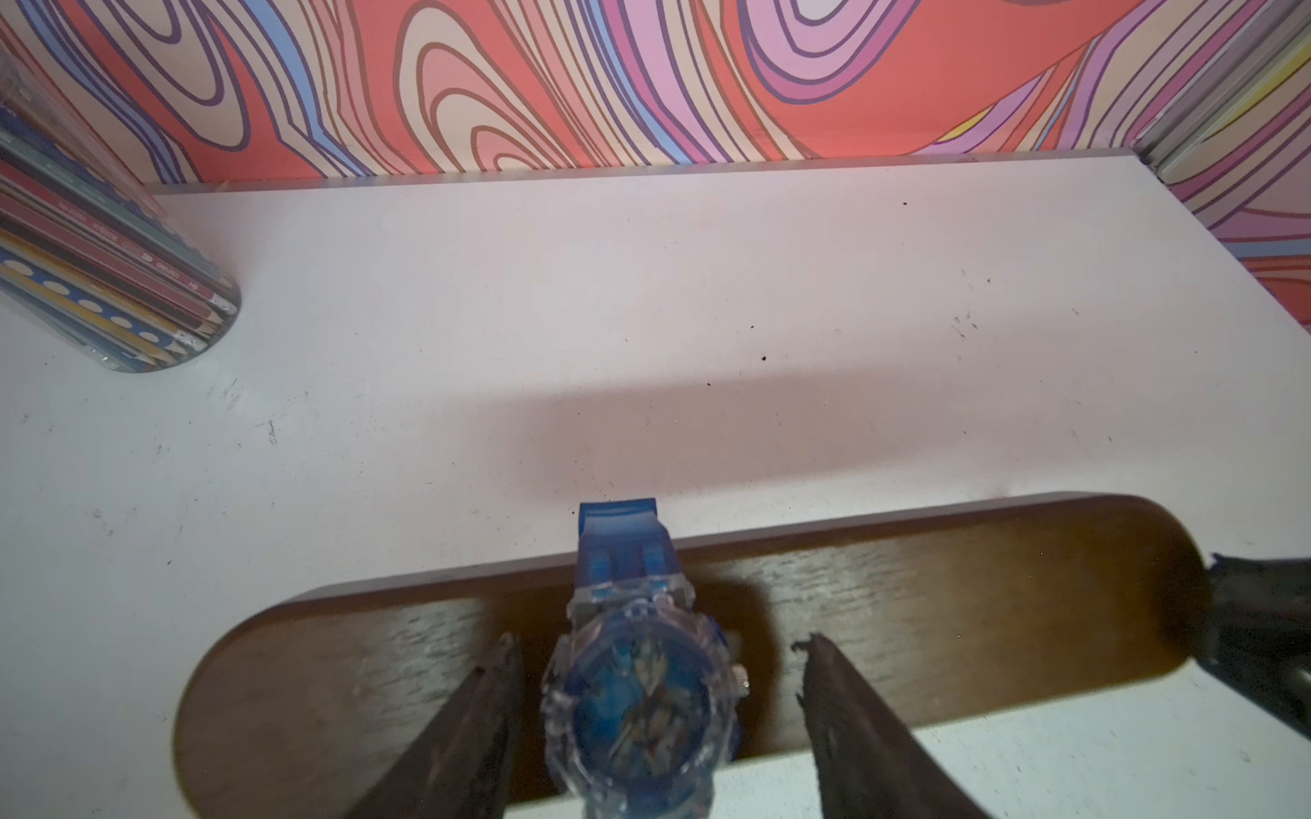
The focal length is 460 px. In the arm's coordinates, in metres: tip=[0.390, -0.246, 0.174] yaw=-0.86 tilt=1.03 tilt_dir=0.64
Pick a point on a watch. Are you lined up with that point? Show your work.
Watch: at (644, 686)
Where the gripper would land if lowered vertically: (658, 660)
Gap right in the picture ≈ -0.004 m
Gap up in the picture ≈ -0.005 m
Picture right, in the arm's axes = (cos(yaw), sin(yaw)) = (cos(-0.86), sin(-0.86)) = (0.652, -0.758)
Picture up, in the arm's axes = (-sin(yaw), cos(yaw)) = (0.758, 0.652)
Move = gap right · picture right + gap up · picture up = -0.004 · (0.652, -0.758) + (-0.005) · (0.758, 0.652) = (-0.006, 0.000) m
Target = tip + move = (0.390, -0.246) + (-0.006, 0.000) = (0.384, -0.246) m
Length of the move = √((-0.006)² + 0.000²) = 0.006 m
Lined up (within 0.02 m)? 0.006 < 0.02, so yes
